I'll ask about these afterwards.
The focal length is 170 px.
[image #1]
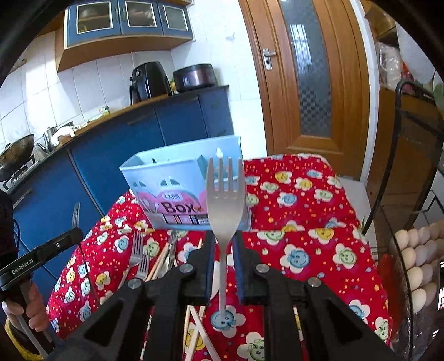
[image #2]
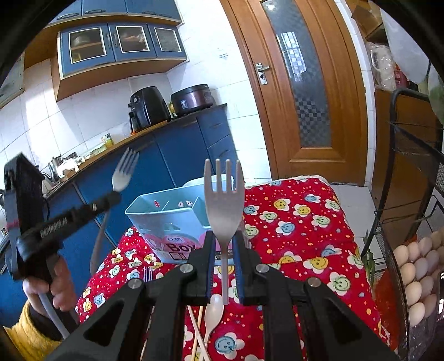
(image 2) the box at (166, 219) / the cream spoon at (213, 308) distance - 5.9 in
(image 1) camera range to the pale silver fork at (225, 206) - 4.6 in
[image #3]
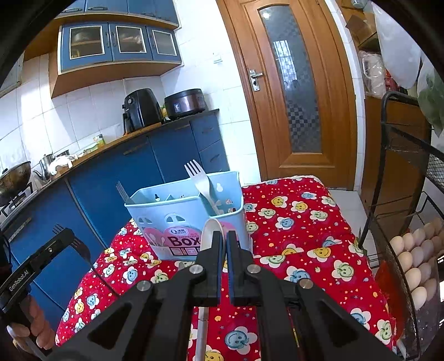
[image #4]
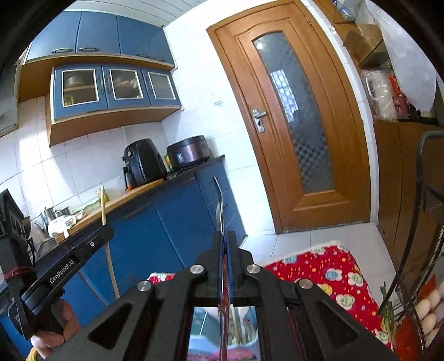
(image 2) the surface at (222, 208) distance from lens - 4.3 in
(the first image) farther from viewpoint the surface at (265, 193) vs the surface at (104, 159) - the surface at (104, 159)
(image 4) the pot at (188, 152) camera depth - 46.2 in
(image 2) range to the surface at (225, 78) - 46.4 in
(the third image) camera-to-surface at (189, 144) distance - 42.5 in
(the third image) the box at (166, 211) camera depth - 9.2 in
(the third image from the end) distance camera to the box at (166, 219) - 9.3 in
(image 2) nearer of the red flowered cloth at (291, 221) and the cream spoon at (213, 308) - the cream spoon
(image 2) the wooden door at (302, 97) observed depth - 39.5 in
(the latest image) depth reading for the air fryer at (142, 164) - 36.6 in
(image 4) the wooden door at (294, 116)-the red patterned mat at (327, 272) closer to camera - the red patterned mat
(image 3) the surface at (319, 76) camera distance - 34.2 in
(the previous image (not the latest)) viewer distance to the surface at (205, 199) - 10.8 in
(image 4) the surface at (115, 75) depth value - 30.4 in
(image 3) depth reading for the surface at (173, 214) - 9.3 in
